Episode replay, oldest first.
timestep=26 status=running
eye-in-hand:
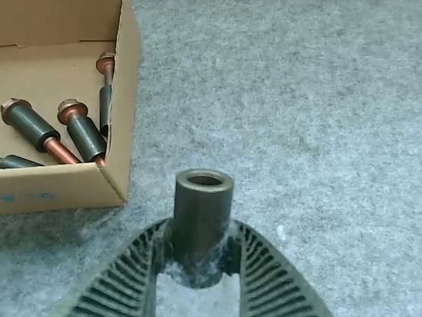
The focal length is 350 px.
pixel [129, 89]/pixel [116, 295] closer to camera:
pixel [116, 295]
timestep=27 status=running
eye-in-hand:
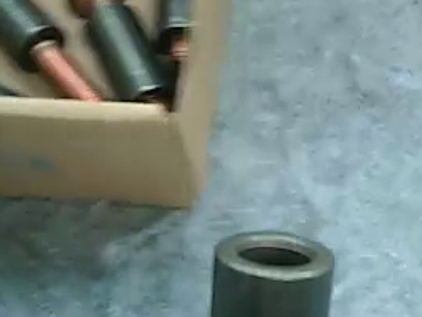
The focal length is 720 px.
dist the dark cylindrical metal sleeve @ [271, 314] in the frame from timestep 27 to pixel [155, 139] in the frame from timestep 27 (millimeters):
81
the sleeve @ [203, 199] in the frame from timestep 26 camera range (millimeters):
107
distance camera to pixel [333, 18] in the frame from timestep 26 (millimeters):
291
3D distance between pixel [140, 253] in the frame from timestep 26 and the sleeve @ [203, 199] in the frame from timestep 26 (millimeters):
24
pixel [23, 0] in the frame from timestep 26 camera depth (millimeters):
256
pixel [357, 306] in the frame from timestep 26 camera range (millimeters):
184
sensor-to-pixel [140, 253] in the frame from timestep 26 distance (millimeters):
105
